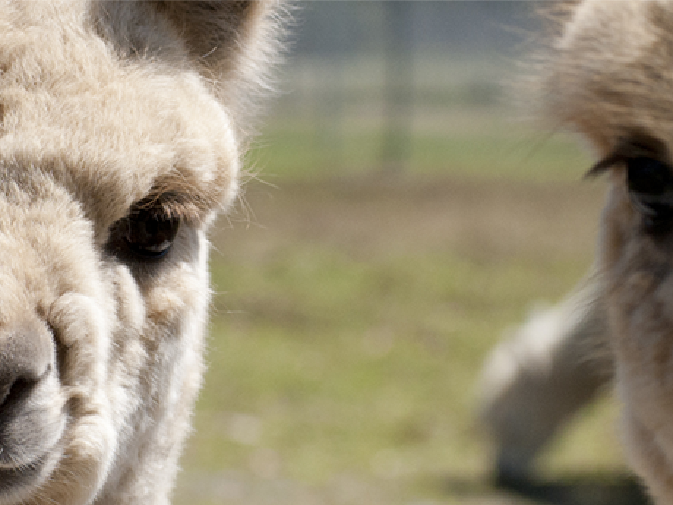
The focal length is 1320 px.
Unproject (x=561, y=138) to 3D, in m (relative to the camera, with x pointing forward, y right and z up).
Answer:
(3.14, 0.54, 0.27)

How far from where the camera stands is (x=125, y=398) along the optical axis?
9.22 ft

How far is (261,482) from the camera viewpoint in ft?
25.7

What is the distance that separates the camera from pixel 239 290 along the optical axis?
41.2 feet

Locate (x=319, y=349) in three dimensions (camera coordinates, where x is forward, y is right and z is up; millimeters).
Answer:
(10757, -134, -782)

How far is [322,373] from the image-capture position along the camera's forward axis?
10.1 meters

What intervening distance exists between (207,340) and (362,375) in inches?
264

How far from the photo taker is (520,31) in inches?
134

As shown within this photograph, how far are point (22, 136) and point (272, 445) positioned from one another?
6043 mm

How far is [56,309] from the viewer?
2572 millimetres

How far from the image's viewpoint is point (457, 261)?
14227mm

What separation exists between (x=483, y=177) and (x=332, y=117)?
8.95m

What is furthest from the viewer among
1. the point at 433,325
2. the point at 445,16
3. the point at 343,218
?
the point at 445,16

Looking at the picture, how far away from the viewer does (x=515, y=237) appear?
52.1 feet

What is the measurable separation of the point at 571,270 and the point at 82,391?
1177 cm

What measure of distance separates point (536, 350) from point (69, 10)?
241 inches

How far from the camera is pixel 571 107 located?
8.99 ft

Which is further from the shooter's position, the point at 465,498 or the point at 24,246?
the point at 465,498

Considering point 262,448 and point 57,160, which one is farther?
point 262,448

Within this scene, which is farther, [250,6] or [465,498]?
[465,498]

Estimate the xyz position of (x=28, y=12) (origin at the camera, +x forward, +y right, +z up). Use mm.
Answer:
(2876, -656, 512)

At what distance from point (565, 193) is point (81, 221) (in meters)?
17.8

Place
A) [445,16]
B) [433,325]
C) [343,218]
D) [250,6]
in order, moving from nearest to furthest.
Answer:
[250,6], [433,325], [343,218], [445,16]
